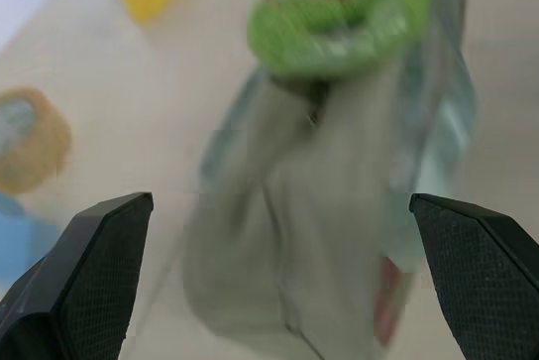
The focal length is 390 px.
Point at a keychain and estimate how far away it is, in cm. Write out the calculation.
Pixel: (342, 24)
Endpoints: (250, 47), (428, 13)
Size in pixels = √((428 - 250)² + (47 - 13)²) = 181 px
Real size ≈ 7.1 cm
Distance = focal length · real size / size in pixels = 390 · 7.1 / 181 = 15.3 cm
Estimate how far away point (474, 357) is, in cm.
7.5
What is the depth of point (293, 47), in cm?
15.0
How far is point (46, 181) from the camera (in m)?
0.39
